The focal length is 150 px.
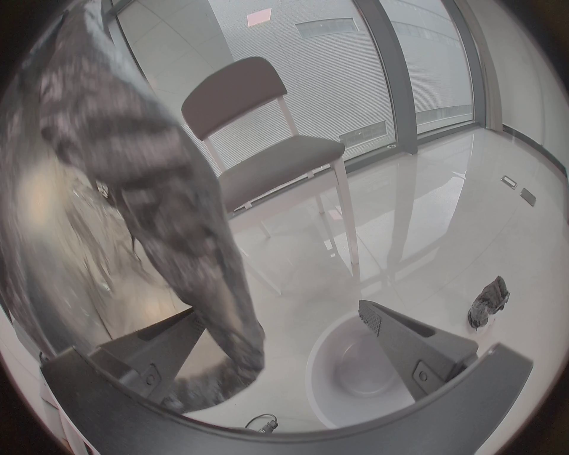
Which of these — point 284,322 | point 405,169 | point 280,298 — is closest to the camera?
point 284,322

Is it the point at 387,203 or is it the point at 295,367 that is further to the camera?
the point at 387,203

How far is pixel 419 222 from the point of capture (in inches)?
20.93

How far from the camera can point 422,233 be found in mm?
495

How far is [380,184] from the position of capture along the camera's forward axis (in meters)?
0.803

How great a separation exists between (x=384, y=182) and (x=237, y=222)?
874 millimetres

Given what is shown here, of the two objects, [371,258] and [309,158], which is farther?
[371,258]

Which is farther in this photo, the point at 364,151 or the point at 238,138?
the point at 364,151

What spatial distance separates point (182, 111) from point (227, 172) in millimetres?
324

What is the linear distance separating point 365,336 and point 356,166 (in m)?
1.028

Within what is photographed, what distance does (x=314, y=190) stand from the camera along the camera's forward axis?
1.120 feet

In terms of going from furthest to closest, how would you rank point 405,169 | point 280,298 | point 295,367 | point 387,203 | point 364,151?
point 364,151 → point 405,169 → point 387,203 → point 280,298 → point 295,367

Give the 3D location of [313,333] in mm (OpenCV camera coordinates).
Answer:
(96, 345, 436)

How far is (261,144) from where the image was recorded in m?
0.904

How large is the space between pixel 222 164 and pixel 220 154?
38.1cm

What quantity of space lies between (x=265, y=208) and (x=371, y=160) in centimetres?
103.0

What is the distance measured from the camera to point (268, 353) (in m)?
0.436

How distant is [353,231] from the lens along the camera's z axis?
1.441 feet

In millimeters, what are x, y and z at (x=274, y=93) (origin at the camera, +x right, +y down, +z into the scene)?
(-35, -491, 452)

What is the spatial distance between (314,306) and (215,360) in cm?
46.6

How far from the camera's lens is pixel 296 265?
2.180ft

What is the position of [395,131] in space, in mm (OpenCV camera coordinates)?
(867, -748, 906)

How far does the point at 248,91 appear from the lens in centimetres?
43.5
